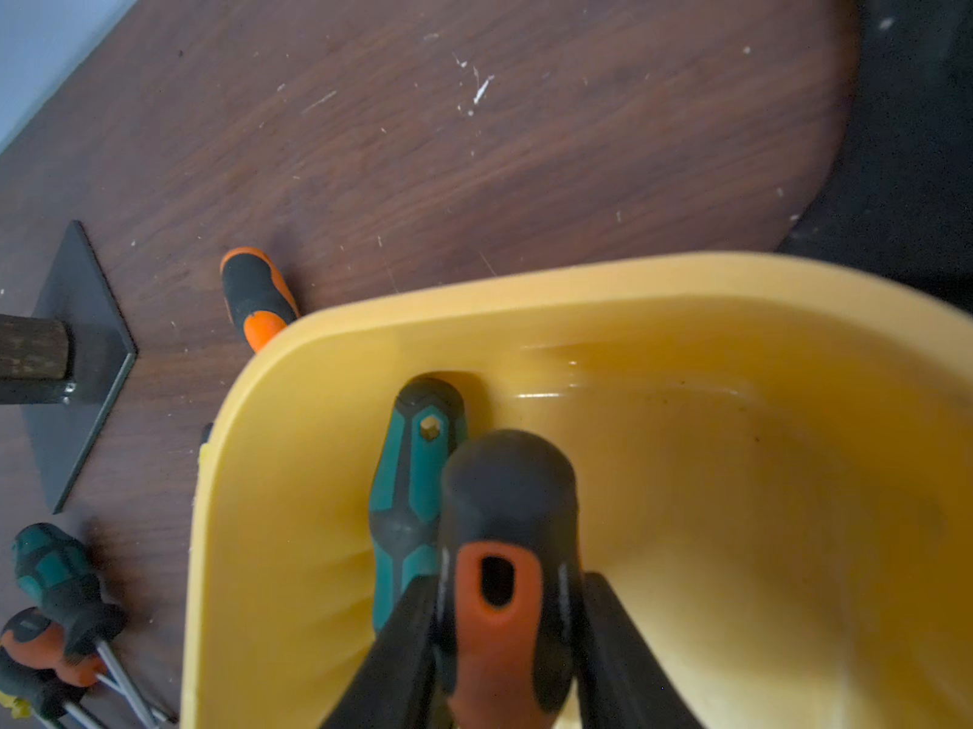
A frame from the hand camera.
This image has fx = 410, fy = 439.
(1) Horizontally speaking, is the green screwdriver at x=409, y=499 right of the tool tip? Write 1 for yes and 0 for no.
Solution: 0
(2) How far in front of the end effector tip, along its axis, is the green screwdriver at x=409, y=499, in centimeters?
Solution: 2.5 cm
